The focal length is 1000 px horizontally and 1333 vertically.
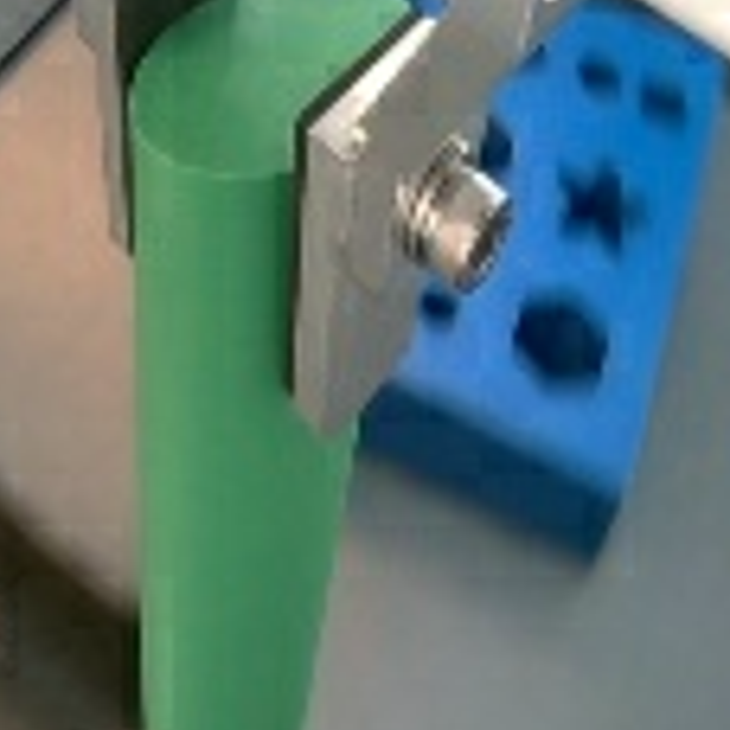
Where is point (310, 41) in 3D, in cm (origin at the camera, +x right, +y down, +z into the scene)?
(-0.8, -3.3, 14.0)

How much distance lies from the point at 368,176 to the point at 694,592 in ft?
1.293

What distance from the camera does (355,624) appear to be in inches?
17.47

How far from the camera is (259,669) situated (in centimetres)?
18.9

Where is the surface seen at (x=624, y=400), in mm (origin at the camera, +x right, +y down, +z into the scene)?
(110, 12, 455)

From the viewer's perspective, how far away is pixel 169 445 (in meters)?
0.157

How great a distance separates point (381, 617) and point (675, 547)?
0.461 ft

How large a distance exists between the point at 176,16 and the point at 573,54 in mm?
448

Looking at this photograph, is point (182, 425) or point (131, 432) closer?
point (182, 425)

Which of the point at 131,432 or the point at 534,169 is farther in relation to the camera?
the point at 534,169

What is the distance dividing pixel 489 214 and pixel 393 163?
0.012 meters

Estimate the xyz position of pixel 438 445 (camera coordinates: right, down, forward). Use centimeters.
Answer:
(3.2, 2.8, 46.3)

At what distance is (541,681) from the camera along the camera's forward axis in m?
0.442

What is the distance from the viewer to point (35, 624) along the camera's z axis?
1.364ft

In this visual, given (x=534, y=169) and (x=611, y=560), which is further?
(x=534, y=169)

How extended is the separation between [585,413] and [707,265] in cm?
15.6

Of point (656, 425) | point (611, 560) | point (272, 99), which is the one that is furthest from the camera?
point (656, 425)

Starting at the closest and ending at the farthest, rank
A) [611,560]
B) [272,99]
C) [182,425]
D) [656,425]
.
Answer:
[272,99] → [182,425] → [611,560] → [656,425]

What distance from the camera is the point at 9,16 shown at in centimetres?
58.9

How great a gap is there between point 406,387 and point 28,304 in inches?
8.01

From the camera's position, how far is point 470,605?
1.495ft

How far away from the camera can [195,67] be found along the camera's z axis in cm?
13.7

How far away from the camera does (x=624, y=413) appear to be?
45.2cm
